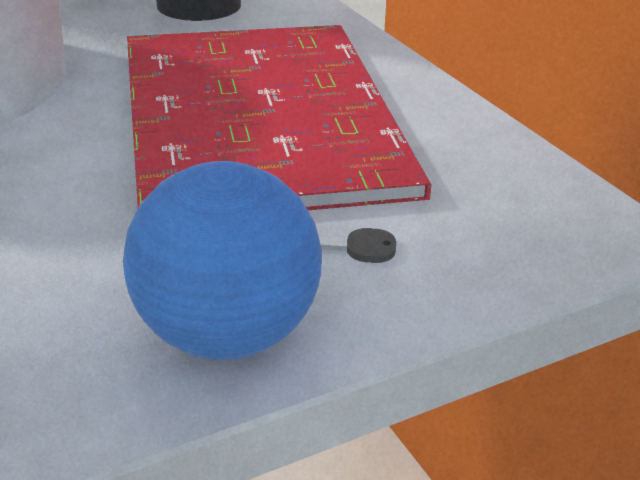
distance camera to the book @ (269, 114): 49.6 cm
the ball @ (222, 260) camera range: 30.3 cm
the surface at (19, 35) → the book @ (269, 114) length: 13.9 cm
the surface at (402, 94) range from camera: 54.2 cm
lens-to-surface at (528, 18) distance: 96.9 cm
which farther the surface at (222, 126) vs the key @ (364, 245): the surface at (222, 126)
